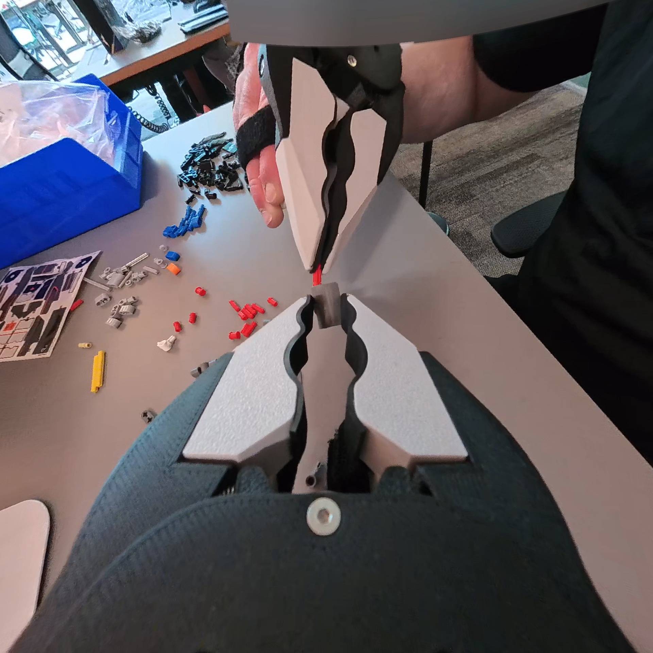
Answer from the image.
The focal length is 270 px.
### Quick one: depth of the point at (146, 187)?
I'd say 16.6 inches.

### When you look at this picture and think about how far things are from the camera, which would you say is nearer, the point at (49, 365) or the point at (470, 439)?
The point at (470, 439) is in front.

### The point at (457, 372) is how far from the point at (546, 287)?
Roughly 5.4 inches.

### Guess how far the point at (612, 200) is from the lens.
Around 7.8 inches.

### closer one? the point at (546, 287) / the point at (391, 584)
The closer one is the point at (391, 584).

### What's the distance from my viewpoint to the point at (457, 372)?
Around 7.6 inches.

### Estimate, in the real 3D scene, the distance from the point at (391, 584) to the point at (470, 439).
Around 1.5 inches, point to point.

